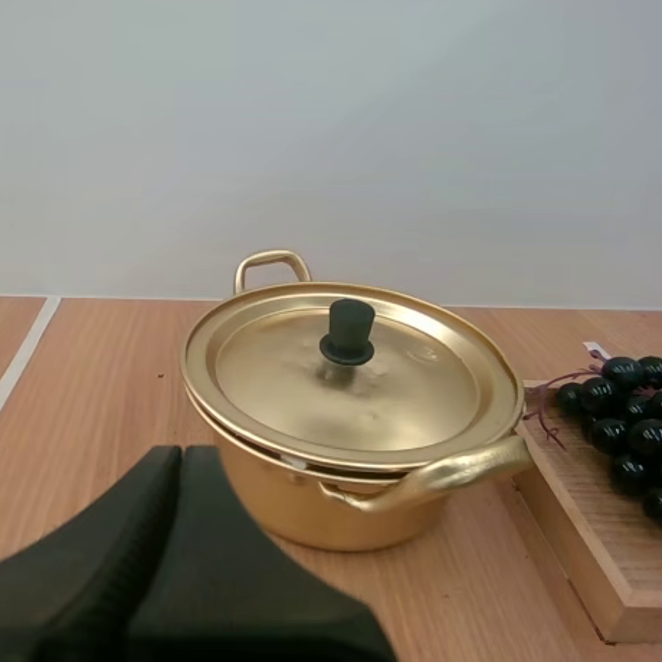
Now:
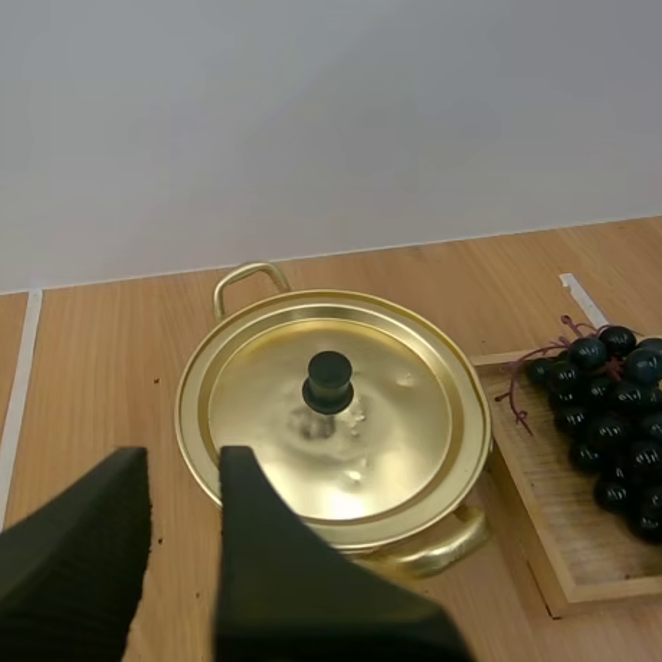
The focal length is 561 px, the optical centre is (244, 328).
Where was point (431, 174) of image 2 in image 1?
[454, 229]
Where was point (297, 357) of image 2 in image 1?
[315, 326]
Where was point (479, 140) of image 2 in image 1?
[501, 200]
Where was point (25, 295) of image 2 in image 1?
[42, 299]
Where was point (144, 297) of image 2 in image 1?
[161, 313]
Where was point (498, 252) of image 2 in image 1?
[519, 320]
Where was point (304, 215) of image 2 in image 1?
[329, 254]
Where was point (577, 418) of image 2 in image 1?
[616, 430]
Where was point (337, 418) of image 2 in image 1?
[356, 368]
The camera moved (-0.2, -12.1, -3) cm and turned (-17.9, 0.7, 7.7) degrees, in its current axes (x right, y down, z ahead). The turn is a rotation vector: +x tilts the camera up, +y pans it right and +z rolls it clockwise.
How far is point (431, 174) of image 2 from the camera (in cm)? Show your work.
Match in image 1: (454, 229)
Lens distortion: small
With the camera's turn undone = (454, 229) rotated by (17.9, -0.7, -7.7) degrees = (442, 0)
Shift in y = 0 − 174 = -174 px
Pixels from centre = 0 − 328 = -328 px
Depth = (focal length × move down − pixels from centre × move ahead) / shift = (561 × (-12.1) − (-328) × (-3)) / (-174) = (-6788.1 − 984) / (-174) = -7772.1 / (-174) = 44.7 cm
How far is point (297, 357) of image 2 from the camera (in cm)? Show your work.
Match in image 1: (315, 326)
Lens distortion: small
With the camera's turn undone = (315, 326) rotated by (17.9, -0.7, -7.7) degrees = (298, 135)
Shift in y = 135 − 357 = -222 px
Pixels from centre = 135 − 328 = -193 px
Depth = (focal length × move down − pixels from centre × move ahead) / shift = (561 × (-12.1) − (-193) × (-3)) / (-222) = (-6788.1 − 579) / (-222) = -7367.1 / (-222) = 33.2 cm
